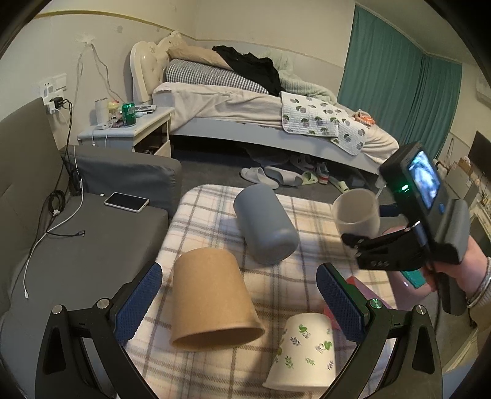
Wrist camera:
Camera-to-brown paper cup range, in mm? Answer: 141
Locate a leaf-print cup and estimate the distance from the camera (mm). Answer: column 304, row 350, 129 mm
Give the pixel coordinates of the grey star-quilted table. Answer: No grey star-quilted table in view.
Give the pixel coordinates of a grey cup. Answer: column 264, row 224
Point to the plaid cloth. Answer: column 215, row 209
